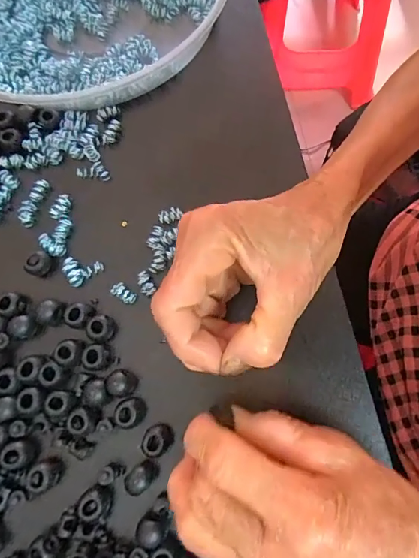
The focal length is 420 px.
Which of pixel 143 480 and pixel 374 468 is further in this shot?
pixel 143 480

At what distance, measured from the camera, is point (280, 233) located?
21.0 centimetres

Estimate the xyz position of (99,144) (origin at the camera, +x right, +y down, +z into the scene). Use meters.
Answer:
(-0.076, -0.099, 0.306)

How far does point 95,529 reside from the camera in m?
0.261

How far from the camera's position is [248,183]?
0.336 meters

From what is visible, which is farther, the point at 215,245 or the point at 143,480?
the point at 143,480

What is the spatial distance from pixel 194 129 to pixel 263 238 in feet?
0.525

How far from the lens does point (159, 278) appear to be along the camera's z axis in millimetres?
285

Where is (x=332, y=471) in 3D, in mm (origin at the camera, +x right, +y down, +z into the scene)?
(57, 82, 199)

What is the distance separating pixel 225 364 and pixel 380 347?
10.43 inches

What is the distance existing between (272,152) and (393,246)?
0.614 feet

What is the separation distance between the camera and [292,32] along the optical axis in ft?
3.850

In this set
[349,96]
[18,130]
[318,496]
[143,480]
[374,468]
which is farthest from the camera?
[349,96]

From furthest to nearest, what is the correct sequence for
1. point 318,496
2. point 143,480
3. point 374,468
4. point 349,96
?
1. point 349,96
2. point 143,480
3. point 374,468
4. point 318,496

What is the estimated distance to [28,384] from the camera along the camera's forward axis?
0.898 feet

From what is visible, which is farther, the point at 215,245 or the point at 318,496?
the point at 215,245

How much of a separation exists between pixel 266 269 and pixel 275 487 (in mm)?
91

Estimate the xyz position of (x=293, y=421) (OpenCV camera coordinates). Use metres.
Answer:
(0.043, 0.067, 0.218)

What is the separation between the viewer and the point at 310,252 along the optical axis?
20.9 centimetres

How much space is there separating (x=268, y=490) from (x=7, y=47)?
34.4 centimetres

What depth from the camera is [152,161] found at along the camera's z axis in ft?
1.058

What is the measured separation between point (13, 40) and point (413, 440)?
0.474m

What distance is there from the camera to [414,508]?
19.4 cm
